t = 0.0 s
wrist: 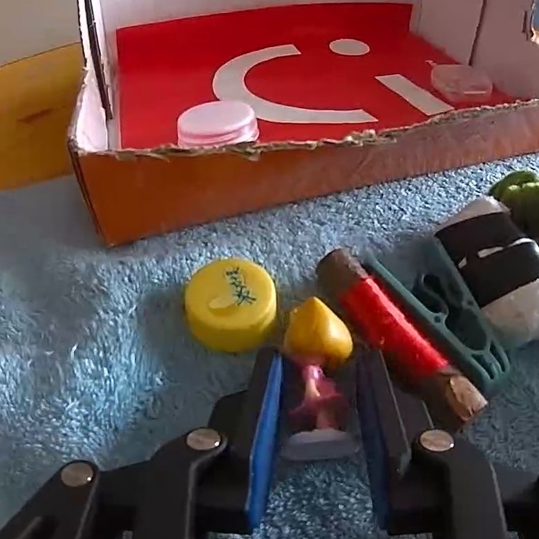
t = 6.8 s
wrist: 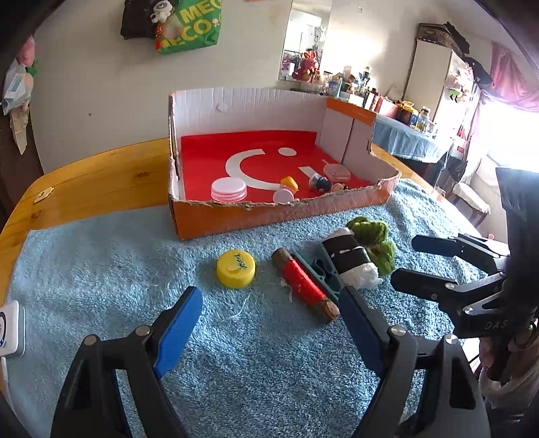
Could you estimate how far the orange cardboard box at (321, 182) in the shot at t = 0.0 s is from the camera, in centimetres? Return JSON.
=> {"estimate_cm": 16.9}
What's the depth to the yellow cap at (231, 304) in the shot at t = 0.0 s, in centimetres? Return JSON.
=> {"estimate_cm": 12.5}
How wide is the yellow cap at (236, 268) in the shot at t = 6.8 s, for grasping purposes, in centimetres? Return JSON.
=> {"estimate_cm": 3.0}
